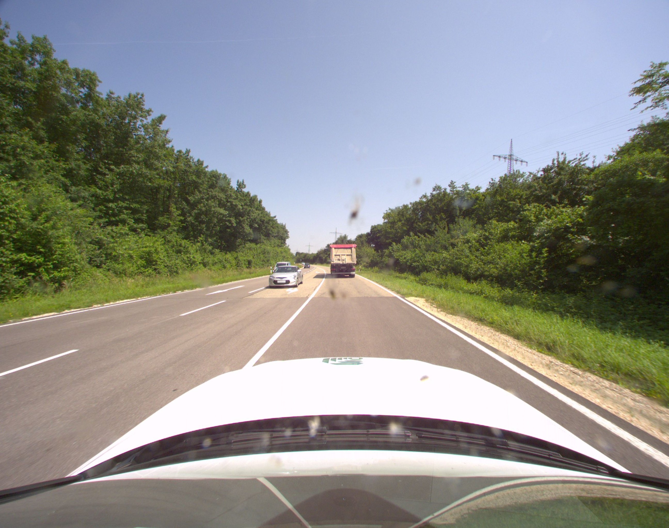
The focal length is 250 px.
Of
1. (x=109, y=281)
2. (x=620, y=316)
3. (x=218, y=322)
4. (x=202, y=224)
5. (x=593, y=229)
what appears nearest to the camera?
(x=218, y=322)

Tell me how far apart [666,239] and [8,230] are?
23215 millimetres

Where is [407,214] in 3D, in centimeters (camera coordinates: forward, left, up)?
(4166, -1131, 798)

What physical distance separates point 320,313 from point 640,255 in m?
11.7

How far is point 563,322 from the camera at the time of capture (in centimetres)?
545

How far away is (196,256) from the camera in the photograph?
79.7ft

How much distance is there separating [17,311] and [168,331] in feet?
22.8

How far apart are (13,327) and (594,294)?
16714 mm

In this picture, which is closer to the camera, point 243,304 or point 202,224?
point 243,304

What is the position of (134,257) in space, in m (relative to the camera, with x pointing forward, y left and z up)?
(17.78, 14.51, 0.32)

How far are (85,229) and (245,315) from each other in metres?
14.9

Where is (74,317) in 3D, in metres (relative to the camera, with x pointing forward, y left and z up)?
(7.50, 7.92, -1.62)

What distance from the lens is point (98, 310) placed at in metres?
8.63

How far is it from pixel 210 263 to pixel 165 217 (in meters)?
22.2

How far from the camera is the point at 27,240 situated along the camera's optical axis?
10797 mm

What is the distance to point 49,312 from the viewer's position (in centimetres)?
849

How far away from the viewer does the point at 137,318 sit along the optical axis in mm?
7252

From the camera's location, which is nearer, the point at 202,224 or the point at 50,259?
the point at 50,259

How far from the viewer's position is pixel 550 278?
10468 mm

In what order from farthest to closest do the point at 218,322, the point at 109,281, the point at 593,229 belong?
the point at 109,281 → the point at 593,229 → the point at 218,322

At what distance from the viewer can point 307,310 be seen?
326 inches

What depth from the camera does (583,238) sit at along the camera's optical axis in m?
9.56

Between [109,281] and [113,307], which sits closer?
[113,307]
